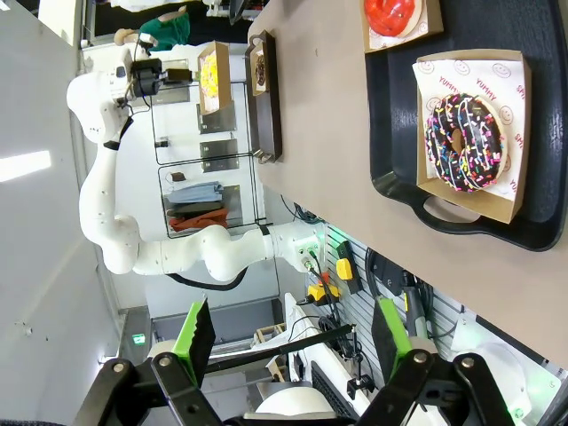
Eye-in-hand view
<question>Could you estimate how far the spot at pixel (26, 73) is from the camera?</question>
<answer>Its depth is about 210.3 cm.</answer>
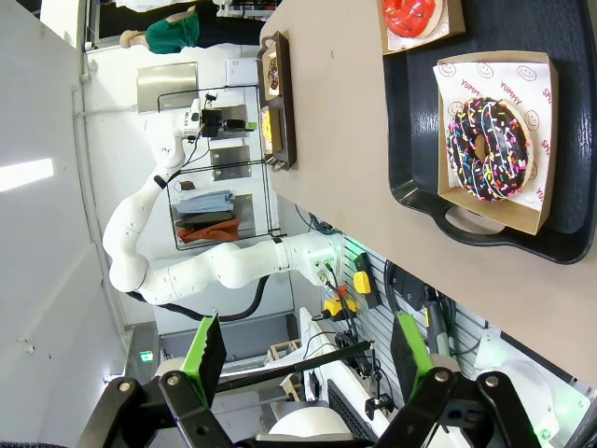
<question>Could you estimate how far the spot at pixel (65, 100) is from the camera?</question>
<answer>Its depth is about 309.9 cm.</answer>
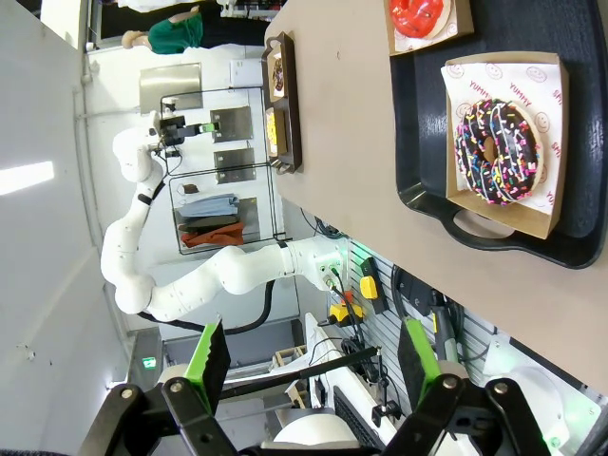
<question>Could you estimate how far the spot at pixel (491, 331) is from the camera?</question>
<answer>Its depth is about 50.6 cm.</answer>
